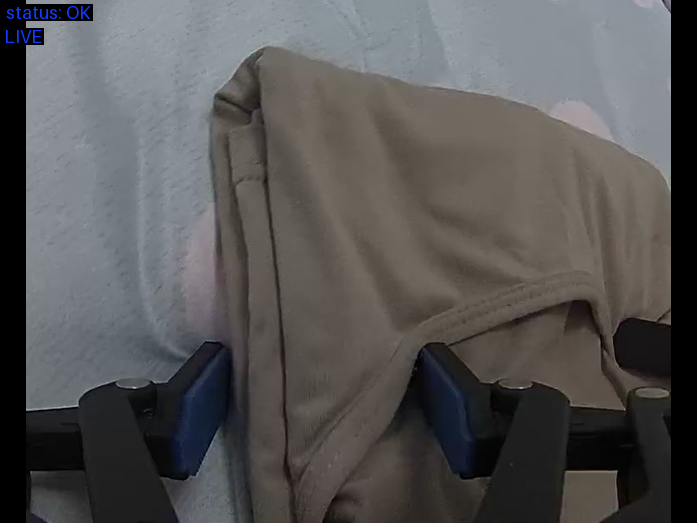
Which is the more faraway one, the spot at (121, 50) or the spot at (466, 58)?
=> The spot at (466, 58)
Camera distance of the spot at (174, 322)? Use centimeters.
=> Roughly 14.1 cm
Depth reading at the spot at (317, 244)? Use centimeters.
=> Roughly 13.8 cm
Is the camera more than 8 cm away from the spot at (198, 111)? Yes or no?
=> Yes
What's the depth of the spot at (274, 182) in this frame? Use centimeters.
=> Roughly 14.5 cm
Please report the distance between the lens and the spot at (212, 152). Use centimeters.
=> Roughly 16.7 cm
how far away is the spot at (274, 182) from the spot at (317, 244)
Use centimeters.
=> Roughly 1.9 cm
